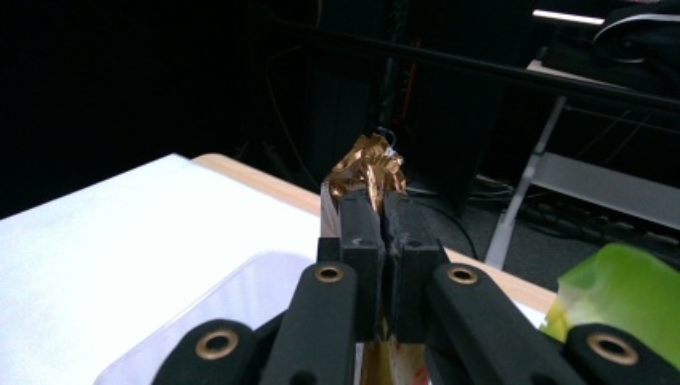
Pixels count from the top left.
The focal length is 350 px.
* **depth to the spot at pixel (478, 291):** 6.9 centimetres.
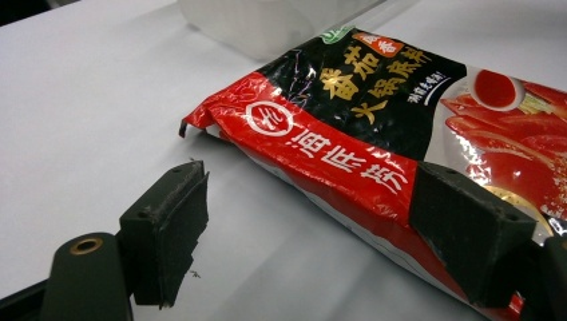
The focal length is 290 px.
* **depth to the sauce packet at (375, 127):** 15.0 centimetres.
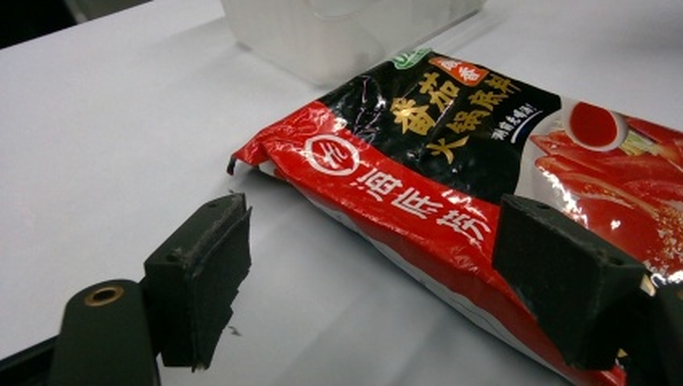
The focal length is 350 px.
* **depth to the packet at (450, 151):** 16.3 centimetres.
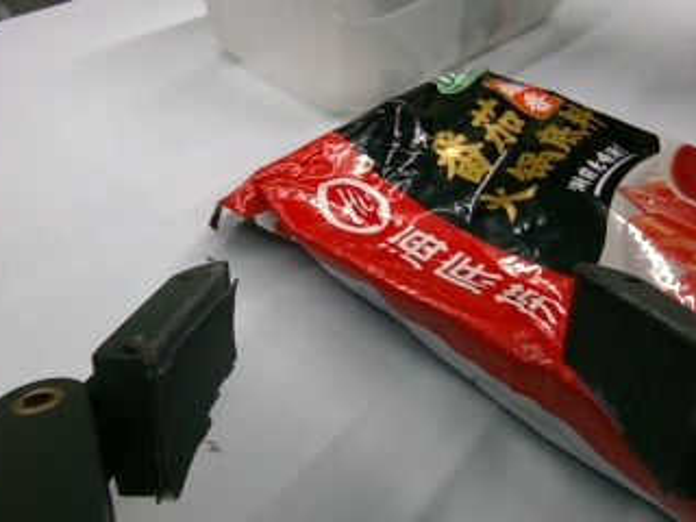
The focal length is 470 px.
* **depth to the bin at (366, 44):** 21.1 centimetres.
